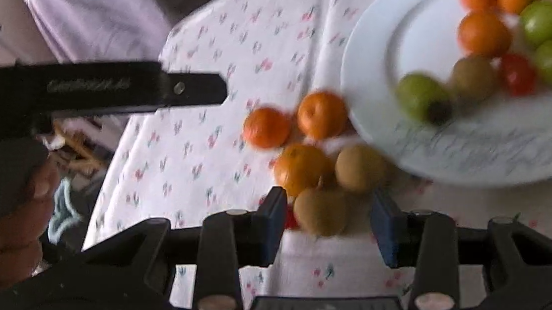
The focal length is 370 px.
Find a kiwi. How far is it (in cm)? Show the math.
Location: (320, 211)
Opposite edges: (320, 189), (320, 236)
Span in pixels = 236 - 189 = 47 px
Actual span: about 2.5 cm
Depth = focal length * actual span / span in pixels = 370 * 2.5 / 47 = 19.7 cm
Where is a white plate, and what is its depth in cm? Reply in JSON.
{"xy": [510, 142], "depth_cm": 17.3}
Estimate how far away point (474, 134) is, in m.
0.188
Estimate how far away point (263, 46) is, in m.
0.342
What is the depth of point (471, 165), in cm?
17.3
